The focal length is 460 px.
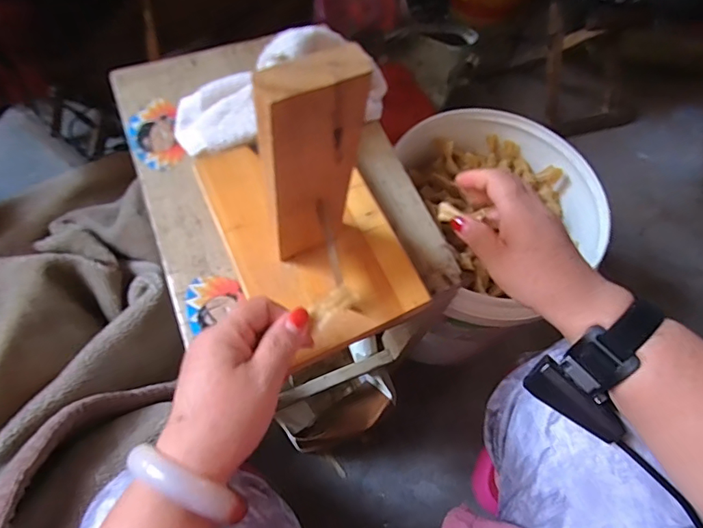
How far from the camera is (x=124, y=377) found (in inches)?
23.48

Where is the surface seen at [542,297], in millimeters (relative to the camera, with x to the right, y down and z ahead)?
(136, 24, 323)

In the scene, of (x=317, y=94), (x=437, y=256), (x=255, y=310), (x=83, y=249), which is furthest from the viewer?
(x=83, y=249)

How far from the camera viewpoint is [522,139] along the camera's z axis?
66.0 cm

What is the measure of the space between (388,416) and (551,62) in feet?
2.802

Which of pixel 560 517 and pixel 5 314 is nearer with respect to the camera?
pixel 560 517

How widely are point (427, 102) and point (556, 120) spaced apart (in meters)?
0.364

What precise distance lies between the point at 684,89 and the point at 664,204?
0.384 meters

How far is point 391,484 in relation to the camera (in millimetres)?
752

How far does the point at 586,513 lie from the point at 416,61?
83.7cm

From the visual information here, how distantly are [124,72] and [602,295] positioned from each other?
498 mm

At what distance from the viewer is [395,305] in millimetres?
380

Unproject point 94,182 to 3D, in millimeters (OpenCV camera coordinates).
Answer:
(-449, -142, 793)

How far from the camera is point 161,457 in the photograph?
0.792ft

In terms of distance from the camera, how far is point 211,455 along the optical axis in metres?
0.240

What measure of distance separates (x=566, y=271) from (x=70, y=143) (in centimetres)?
96.4

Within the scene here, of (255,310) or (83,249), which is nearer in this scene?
(255,310)

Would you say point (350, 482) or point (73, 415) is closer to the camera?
point (73, 415)

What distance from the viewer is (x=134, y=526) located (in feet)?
0.732

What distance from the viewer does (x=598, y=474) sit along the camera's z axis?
0.347 m

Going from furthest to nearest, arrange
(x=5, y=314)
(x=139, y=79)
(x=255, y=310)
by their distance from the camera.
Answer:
(x=5, y=314) → (x=139, y=79) → (x=255, y=310)

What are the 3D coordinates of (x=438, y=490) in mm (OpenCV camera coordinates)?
(141, 371, 744)

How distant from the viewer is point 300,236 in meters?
0.350
